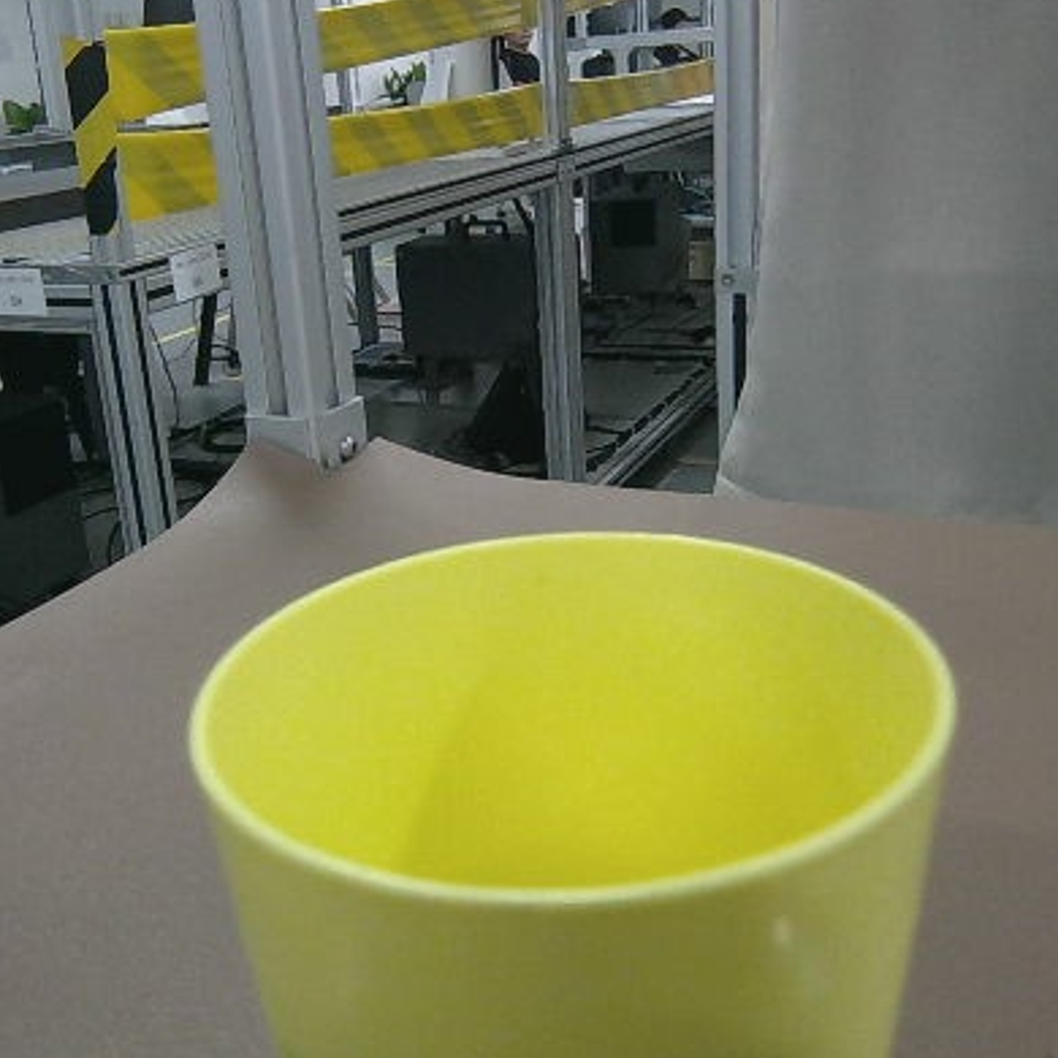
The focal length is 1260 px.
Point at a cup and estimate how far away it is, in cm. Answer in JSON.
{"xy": [576, 804], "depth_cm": 16.5}
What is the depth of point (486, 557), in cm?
16.3
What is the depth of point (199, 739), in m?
0.127
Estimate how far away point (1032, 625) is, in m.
0.327
